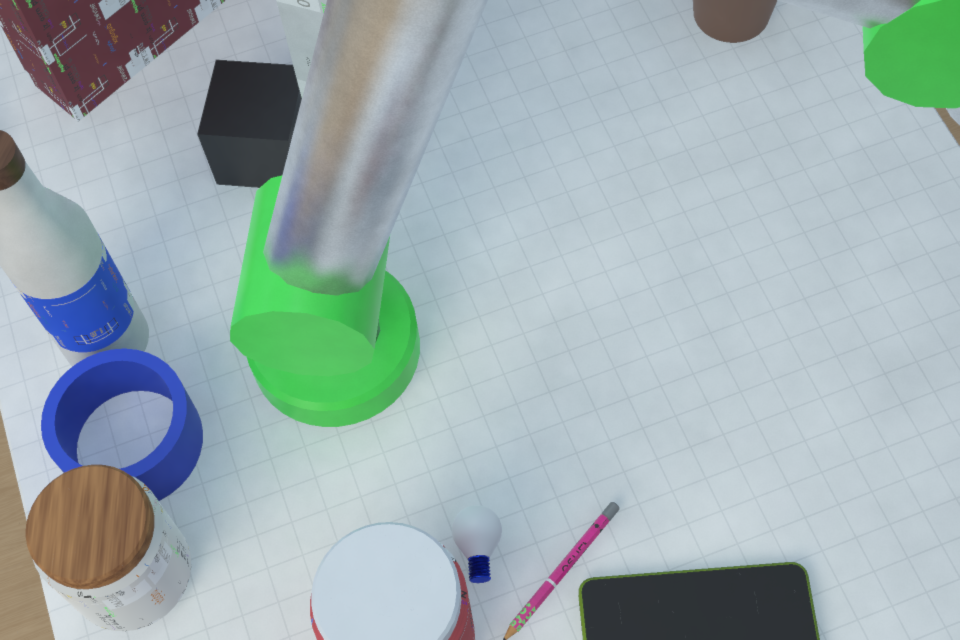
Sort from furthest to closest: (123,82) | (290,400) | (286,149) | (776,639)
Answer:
1. (123,82)
2. (286,149)
3. (290,400)
4. (776,639)

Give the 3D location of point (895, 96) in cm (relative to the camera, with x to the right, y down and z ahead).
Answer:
(21.3, -11.5, 72.0)

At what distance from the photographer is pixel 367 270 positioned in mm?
809

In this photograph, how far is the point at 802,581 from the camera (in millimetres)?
868

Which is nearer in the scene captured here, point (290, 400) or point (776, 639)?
point (776, 639)

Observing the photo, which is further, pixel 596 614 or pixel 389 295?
pixel 389 295

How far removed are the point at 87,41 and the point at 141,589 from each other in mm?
415

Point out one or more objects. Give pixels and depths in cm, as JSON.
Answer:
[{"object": "pencil", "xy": [562, 570], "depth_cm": 87.9}, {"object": "jar", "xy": [108, 547], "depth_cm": 80.1}]

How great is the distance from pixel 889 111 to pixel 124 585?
633 mm

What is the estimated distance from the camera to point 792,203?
3.285ft

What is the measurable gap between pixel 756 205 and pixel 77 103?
50.6 centimetres

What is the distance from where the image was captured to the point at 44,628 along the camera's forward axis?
1.84 m

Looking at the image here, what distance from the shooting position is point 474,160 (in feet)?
3.38

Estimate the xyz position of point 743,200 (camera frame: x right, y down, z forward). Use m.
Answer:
(0.189, -0.086, 1.004)

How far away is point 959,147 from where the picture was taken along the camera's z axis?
101.7cm

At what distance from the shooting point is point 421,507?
0.91m

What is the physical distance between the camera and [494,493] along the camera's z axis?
0.91 metres

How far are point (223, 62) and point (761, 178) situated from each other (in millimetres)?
394
